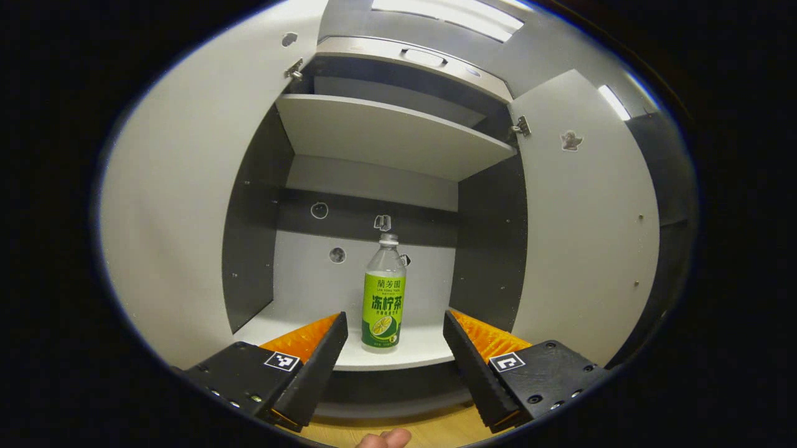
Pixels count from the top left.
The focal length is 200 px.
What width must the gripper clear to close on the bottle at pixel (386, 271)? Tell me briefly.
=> The bottle at pixel (386, 271) is roughly 5.2 centimeters across.
